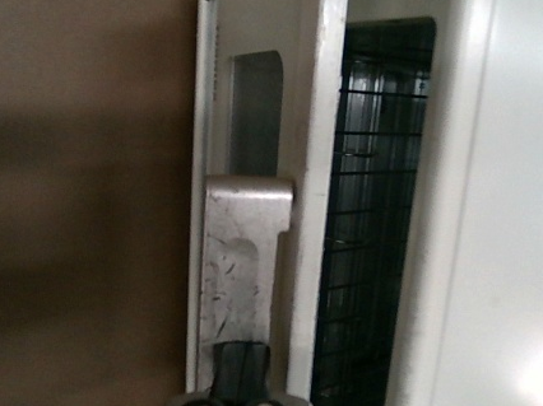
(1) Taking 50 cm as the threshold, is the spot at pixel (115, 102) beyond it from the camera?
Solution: No
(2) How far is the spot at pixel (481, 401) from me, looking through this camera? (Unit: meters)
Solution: It's 0.192 m away.
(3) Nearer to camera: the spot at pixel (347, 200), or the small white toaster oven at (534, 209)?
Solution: The small white toaster oven at (534, 209), I think.
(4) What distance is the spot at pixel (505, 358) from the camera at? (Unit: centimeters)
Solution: Maybe 19.4 cm.
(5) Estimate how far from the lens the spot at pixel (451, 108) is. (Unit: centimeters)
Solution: Somewhere near 14.5 cm.
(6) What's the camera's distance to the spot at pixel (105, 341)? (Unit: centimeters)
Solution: Roughly 32.3 cm.
